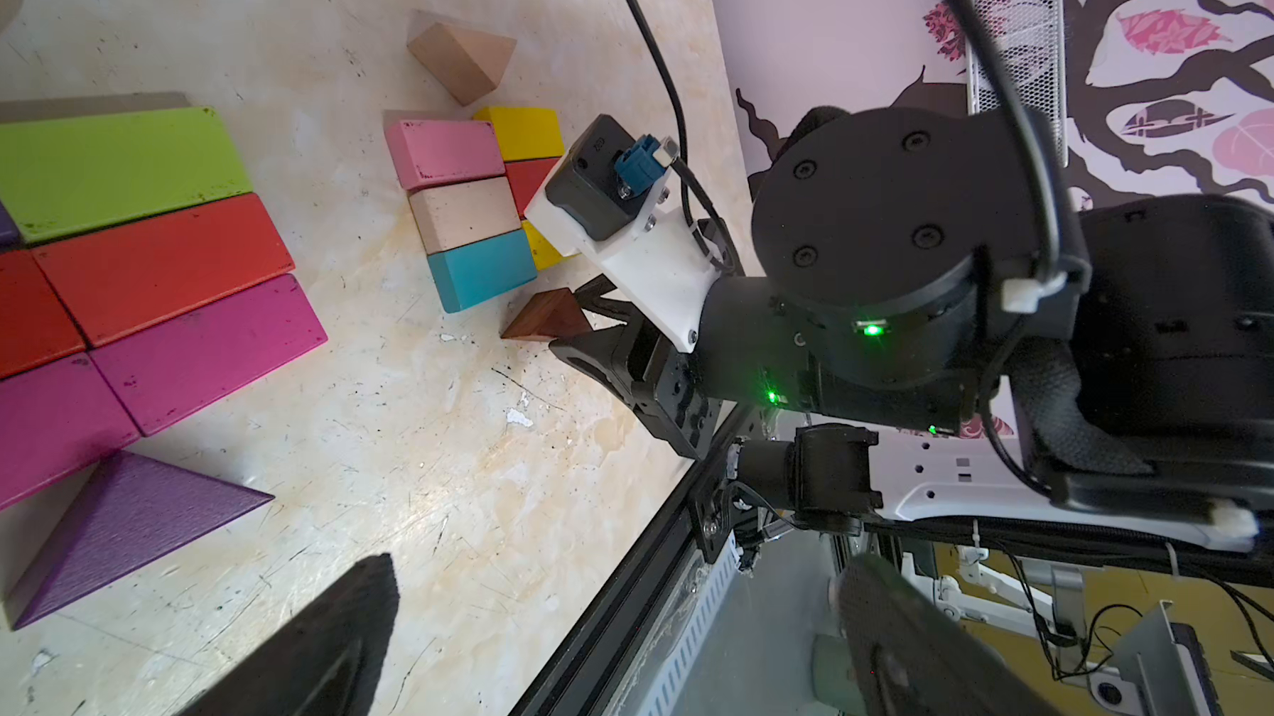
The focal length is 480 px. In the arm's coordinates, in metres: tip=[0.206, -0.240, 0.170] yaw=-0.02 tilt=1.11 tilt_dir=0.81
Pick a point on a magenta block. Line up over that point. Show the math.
Magenta block: at (170, 369)
Going straight down, the gripper lands at: (286, 518)
Error right in the picture: about -0.047 m
Error up in the picture: about 0.048 m
Picture right, in the arm's axes = (cos(yaw), sin(yaw)) = (cos(-0.02), sin(-0.02)) = (1.000, -0.020)
Picture up, in the arm's axes = (-sin(yaw), cos(yaw)) = (0.020, 1.000)
Move = error right * picture right + error up * picture up = -0.047 * (1.000, -0.020) + 0.048 * (0.020, 1.000) = (-0.046, 0.049) m
Target = tip + move = (0.206, -0.240) + (-0.046, 0.049) = (0.160, -0.191) m
Distance to move = sqrt((-0.046)^2 + 0.049^2) = 0.067 m
Lined up before moving (within 0.02 m)? 0.067 >= 0.02, so no
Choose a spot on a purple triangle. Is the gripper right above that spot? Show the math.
Purple triangle: at (146, 505)
Going straight down, the gripper lands at: (286, 518)
Error right in the picture: about -0.048 m
Error up in the picture: about 0.010 m
Picture right, in the arm's axes = (cos(yaw), sin(yaw)) = (cos(-0.02), sin(-0.02)) = (1.000, -0.020)
Picture up, in the arm's axes = (-sin(yaw), cos(yaw)) = (0.020, 1.000)
Move = error right * picture right + error up * picture up = -0.048 * (1.000, -0.020) + 0.010 * (0.020, 1.000) = (-0.048, 0.011) m
Target = tip + move = (0.206, -0.240) + (-0.048, 0.011) = (0.158, -0.229) m
Distance to move = sqrt((-0.048)^2 + 0.011^2) = 0.049 m
Lined up (within 0.02 m)? 0.049 >= 0.02, so no
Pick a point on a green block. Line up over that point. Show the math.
Green block: at (84, 174)
Going straight down, the gripper lands at: (286, 518)
Error right in the picture: about -0.076 m
Error up in the picture: about 0.099 m
Picture right, in the arm's axes = (cos(yaw), sin(yaw)) = (cos(-0.02), sin(-0.02)) = (1.000, -0.020)
Picture up, in the arm's axes = (-sin(yaw), cos(yaw)) = (0.020, 1.000)
Move = error right * picture right + error up * picture up = -0.076 * (1.000, -0.020) + 0.099 * (0.020, 1.000) = (-0.074, 0.101) m
Target = tip + move = (0.206, -0.240) + (-0.074, 0.101) = (0.132, -0.139) m
Distance to move = sqrt((-0.074)^2 + 0.101^2) = 0.125 m
Lined up before moving (within 0.02 m)? 0.125 >= 0.02, so no
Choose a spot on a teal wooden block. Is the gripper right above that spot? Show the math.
Teal wooden block: at (482, 268)
Going straight down, the gripper lands at: (286, 518)
Error right in the picture: about 0.071 m
Error up in the picture: about 0.113 m
Picture right, in the arm's axes = (cos(yaw), sin(yaw)) = (cos(-0.02), sin(-0.02)) = (1.000, -0.020)
Picture up, in the arm's axes = (-sin(yaw), cos(yaw)) = (0.020, 1.000)
Move = error right * picture right + error up * picture up = 0.071 * (1.000, -0.020) + 0.113 * (0.020, 1.000) = (0.073, 0.112) m
Target = tip + move = (0.206, -0.240) + (0.073, 0.112) = (0.279, -0.128) m
Distance to move = sqrt(0.073^2 + 0.112^2) = 0.134 m
Lined up (within 0.02 m)? 0.134 >= 0.02, so no
